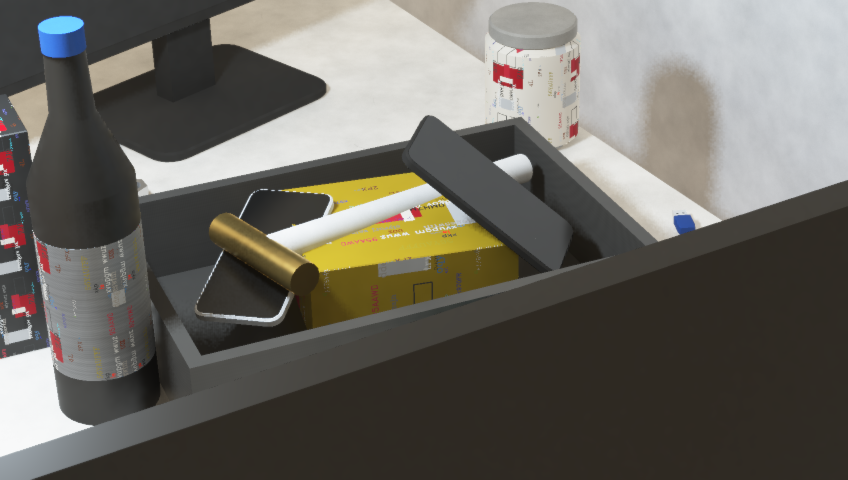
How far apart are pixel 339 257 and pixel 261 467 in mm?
649

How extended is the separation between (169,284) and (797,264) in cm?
74.4

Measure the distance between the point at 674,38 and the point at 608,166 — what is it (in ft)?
0.972

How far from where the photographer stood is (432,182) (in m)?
1.354

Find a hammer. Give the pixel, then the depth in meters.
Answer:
[313, 234], 1.376 meters

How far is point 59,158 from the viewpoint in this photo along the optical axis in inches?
47.64

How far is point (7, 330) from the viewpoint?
137.6 centimetres

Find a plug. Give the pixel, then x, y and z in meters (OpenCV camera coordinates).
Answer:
(683, 221), at (0.224, -0.016, 1.534)

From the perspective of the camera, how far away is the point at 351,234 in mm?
1396

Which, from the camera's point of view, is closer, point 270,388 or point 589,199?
point 270,388

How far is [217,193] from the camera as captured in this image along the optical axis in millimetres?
1468

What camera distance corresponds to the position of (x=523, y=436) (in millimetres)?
792

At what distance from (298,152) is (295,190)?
0.224m

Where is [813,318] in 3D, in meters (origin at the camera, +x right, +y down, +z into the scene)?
(0.188, 0.038, 0.859)

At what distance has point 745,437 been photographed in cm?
87.1

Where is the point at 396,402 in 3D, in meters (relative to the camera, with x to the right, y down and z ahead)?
(-0.011, 0.068, 0.744)

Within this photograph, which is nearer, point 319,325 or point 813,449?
point 813,449

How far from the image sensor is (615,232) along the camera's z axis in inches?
55.59
